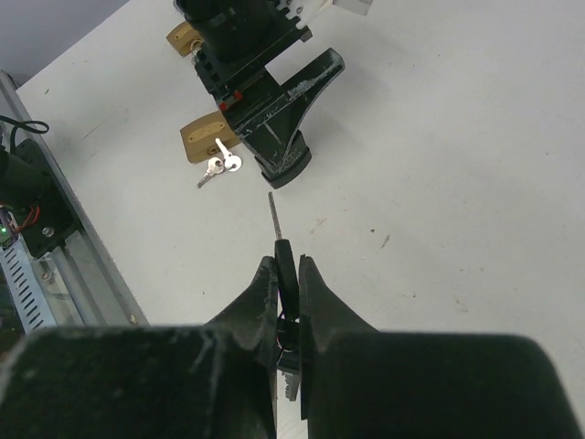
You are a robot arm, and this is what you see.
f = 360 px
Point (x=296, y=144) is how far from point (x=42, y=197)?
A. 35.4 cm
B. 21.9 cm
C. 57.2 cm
A. 35.4 cm
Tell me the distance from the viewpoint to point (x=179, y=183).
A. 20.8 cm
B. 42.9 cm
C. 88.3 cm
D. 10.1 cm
B. 42.9 cm
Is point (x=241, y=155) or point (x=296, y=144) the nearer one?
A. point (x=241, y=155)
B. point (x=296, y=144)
B. point (x=296, y=144)
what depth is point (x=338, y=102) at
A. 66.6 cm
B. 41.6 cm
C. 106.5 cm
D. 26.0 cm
B. 41.6 cm
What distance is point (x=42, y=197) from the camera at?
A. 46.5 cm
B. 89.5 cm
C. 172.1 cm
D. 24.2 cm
A. 46.5 cm
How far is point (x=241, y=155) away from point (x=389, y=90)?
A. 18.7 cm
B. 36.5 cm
A. 18.7 cm
